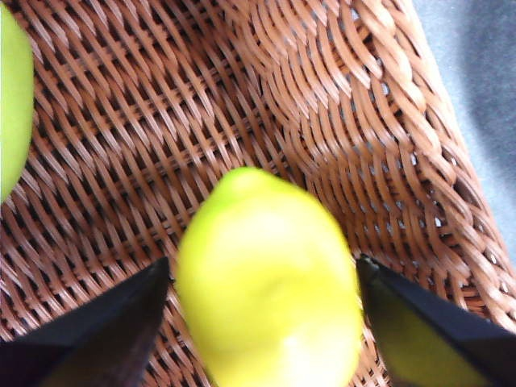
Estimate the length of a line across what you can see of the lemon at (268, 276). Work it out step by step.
Physical size ≈ 5.3 cm
Edges: (176, 276), (357, 276)
Size in pixels = 357 - 176 = 181 px
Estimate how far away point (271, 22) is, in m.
0.128
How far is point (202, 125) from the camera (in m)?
0.146
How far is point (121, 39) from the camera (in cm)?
13.8
